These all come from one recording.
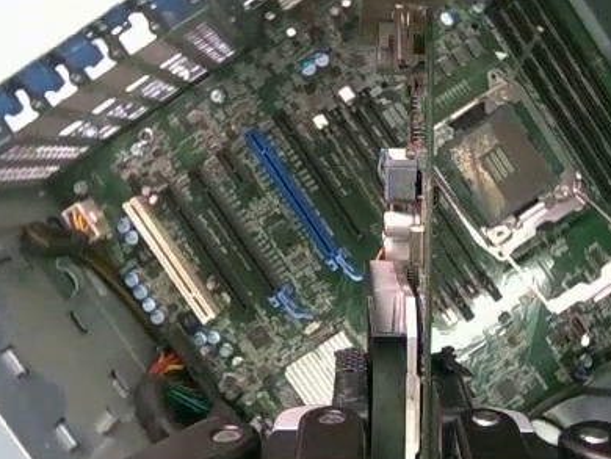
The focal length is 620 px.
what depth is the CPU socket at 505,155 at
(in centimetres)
Approximately 36.8 centimetres
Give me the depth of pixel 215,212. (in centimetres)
Approximately 38.1 centimetres
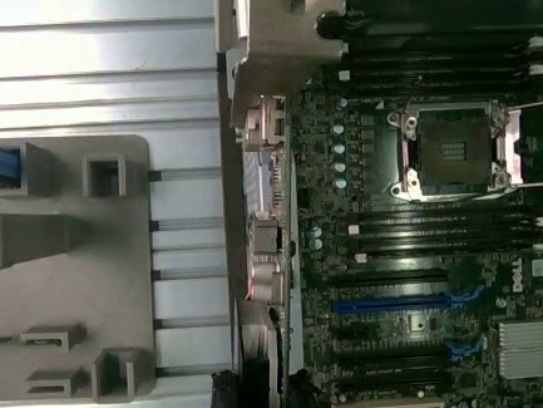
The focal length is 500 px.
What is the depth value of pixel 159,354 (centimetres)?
Approximately 39.0 centimetres
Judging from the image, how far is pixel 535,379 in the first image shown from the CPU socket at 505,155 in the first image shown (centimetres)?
Approximately 14.2 centimetres
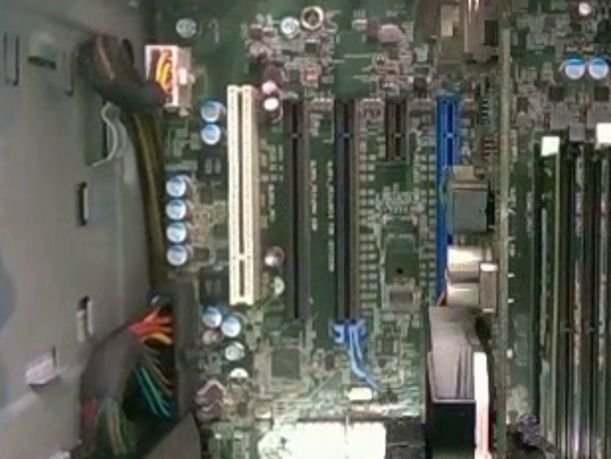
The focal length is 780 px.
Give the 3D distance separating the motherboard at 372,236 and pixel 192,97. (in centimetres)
Approximately 9.2 centimetres
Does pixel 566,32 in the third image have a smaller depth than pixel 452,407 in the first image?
No
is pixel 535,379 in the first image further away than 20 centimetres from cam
Yes
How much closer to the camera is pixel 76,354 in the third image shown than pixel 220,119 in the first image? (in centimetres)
11.0 centimetres
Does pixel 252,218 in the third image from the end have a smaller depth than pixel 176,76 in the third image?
No
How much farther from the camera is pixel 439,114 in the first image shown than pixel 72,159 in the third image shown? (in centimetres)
10.1 centimetres
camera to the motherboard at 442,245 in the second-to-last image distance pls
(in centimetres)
Approximately 39.4 centimetres
